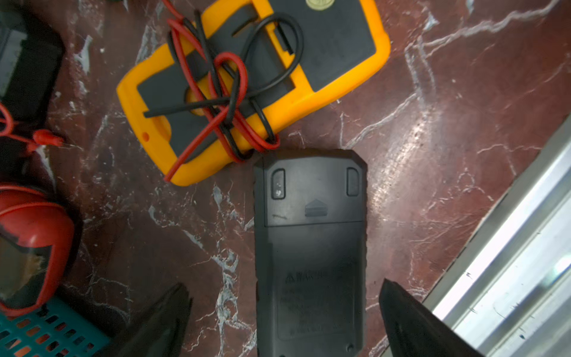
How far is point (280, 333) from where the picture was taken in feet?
0.360

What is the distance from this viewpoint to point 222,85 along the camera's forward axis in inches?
3.85

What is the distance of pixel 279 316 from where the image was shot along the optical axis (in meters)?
0.109

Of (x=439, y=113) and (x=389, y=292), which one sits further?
(x=439, y=113)

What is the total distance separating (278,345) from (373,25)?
0.524 ft

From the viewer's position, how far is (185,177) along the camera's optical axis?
0.115 metres

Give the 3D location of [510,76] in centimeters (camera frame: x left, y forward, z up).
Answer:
(-12.7, 11.3, 5.3)

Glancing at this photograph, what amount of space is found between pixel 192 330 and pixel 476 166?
260 mm

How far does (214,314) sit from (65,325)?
147mm

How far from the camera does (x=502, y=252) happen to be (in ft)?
0.427

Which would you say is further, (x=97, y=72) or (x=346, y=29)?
(x=97, y=72)

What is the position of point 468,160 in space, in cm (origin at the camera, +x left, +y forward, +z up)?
(-11.4, 12.4, 1.0)

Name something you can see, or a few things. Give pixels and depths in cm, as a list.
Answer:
- yellow multimeter (270,67): 9.7 cm
- black multimeter (309,247): 10.9 cm

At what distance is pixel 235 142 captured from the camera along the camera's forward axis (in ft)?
0.350

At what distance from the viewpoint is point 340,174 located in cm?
10.6

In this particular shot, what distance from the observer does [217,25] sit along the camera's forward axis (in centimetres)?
9.6

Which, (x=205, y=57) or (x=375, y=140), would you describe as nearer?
(x=205, y=57)

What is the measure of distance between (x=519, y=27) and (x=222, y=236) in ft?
0.730
